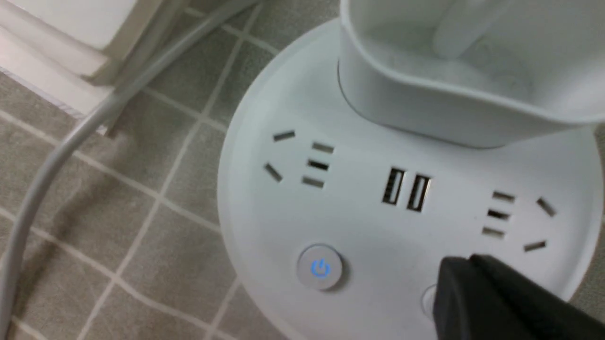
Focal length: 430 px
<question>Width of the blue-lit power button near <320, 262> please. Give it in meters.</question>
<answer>Roughly 0.016 meters.</answer>
